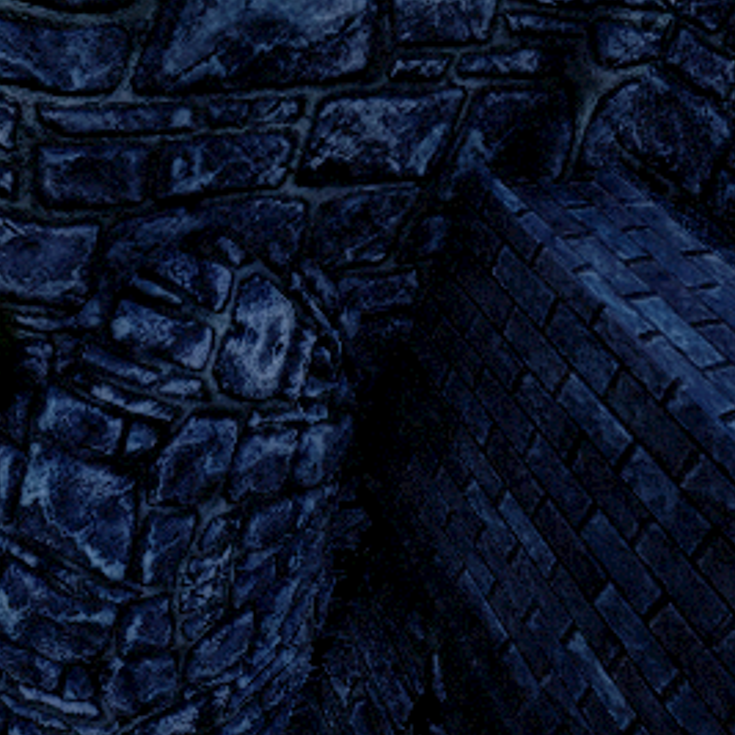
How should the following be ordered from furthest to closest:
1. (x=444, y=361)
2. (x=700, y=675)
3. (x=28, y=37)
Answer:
1. (x=444, y=361)
2. (x=700, y=675)
3. (x=28, y=37)

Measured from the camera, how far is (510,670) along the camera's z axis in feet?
19.0

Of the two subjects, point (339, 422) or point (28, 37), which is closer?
point (28, 37)

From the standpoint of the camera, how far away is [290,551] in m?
6.02

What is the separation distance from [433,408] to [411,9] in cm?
265

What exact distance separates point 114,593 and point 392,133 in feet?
9.48

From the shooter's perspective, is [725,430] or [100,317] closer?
[725,430]

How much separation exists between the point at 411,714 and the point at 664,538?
4029 millimetres

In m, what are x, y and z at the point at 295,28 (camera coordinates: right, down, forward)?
(-0.31, -1.54, 3.83)

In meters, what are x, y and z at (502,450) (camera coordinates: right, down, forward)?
(0.72, 0.41, 5.43)

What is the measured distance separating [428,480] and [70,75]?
367 cm

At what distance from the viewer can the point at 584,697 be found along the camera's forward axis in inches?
208

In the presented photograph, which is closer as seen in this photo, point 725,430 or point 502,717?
point 725,430

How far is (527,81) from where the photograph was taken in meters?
4.80

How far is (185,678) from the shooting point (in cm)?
592

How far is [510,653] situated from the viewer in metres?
5.77

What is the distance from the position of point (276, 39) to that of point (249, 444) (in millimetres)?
2271

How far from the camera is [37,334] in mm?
4493

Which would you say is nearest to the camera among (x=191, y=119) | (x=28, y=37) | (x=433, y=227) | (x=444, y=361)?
(x=28, y=37)

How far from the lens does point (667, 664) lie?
15.6 feet

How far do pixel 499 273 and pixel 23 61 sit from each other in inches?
113

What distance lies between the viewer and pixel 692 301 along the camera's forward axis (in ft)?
15.4

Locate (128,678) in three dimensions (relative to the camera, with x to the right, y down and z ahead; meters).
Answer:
(-1.46, 1.80, 5.60)
